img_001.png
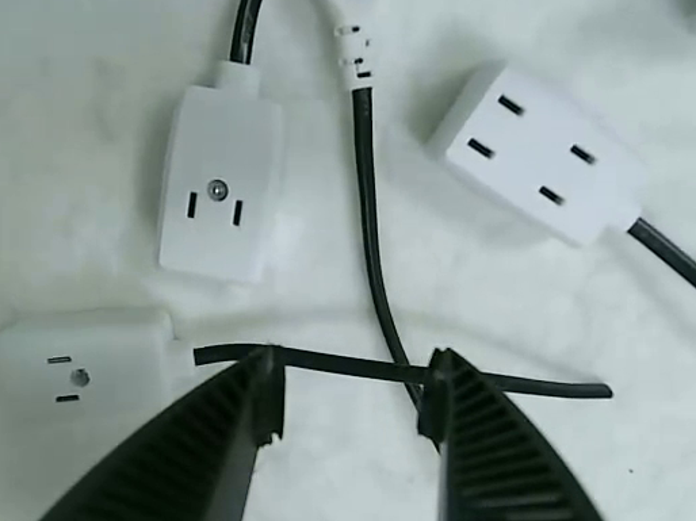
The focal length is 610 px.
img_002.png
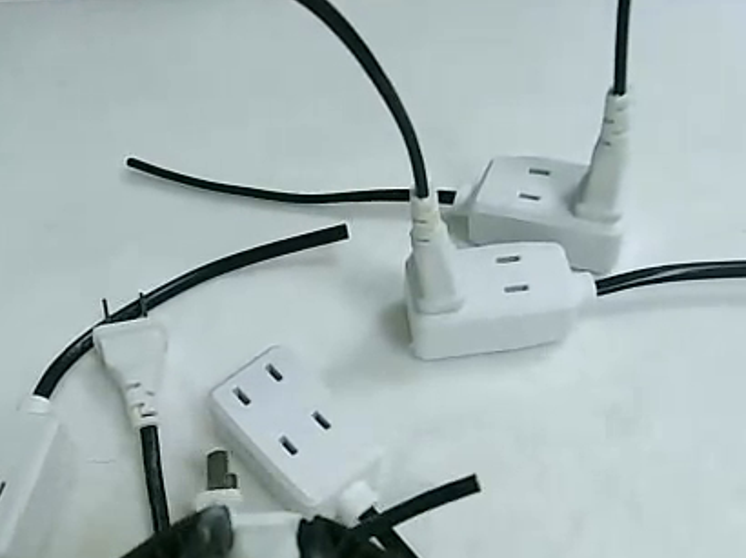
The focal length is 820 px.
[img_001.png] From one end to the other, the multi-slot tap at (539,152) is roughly 6 cm.
